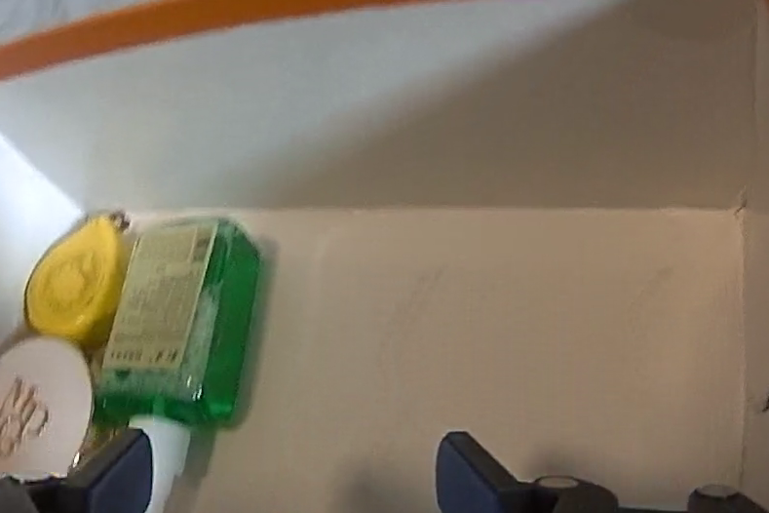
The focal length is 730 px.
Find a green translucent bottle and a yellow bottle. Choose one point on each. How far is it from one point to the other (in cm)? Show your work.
Green translucent bottle: pixel (175, 351), depth ≈ 25.2 cm
Yellow bottle: pixel (73, 289), depth ≈ 30.3 cm
Gap in the image plane ≈ 5.8 cm
Depth gap = 30.3 − 25.2 = 5.1 cm
Distance = √(gap in the image plane² + depth gap²) = √(5.8² + 5.1²) = 7.7 cm
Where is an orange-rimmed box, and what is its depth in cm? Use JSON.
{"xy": [533, 188], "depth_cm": 24.3}
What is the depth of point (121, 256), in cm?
30.9
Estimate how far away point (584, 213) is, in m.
0.244
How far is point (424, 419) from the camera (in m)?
0.235
